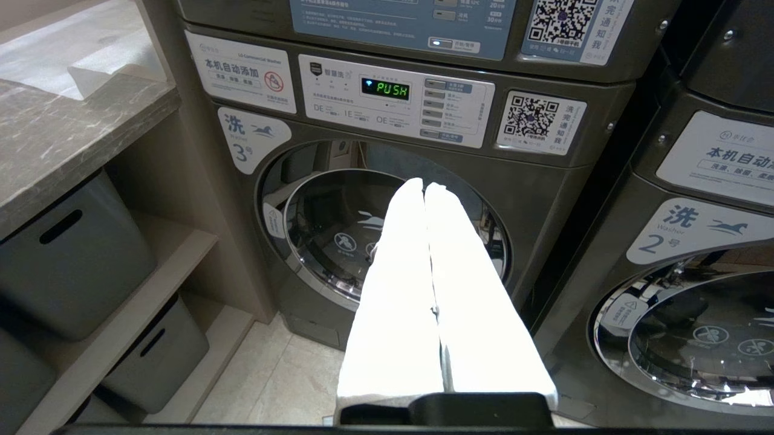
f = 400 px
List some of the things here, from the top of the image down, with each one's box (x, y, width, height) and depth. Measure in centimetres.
1. dark gray washing machine: [178, 0, 499, 349], 64.7 cm
2. dark gray washing machine: [175, 0, 505, 83], 44.8 cm
3. dark gray washing machine: [663, 0, 111, 112], 43.4 cm
4. dark gray washing machine: [535, 69, 239, 360], 73.0 cm
5. gray storage bin: [0, 172, 155, 168], 72.8 cm
6. wooden shelf unit: [17, 214, 235, 221], 97.6 cm
7. gray storage bin: [102, 295, 107, 118], 99.5 cm

